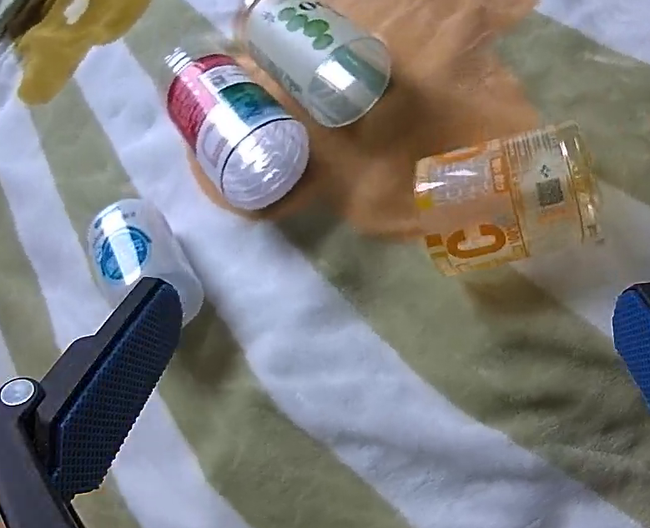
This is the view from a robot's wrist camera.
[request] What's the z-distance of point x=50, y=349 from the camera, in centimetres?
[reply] 38.3 cm
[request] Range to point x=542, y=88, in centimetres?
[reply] 25.8 cm
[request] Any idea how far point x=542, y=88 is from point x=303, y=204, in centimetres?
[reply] 15.9 cm
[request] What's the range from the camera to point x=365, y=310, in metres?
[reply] 0.275 m
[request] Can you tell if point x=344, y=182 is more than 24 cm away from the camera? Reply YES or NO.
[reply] YES
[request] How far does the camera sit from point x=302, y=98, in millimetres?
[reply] 285 mm
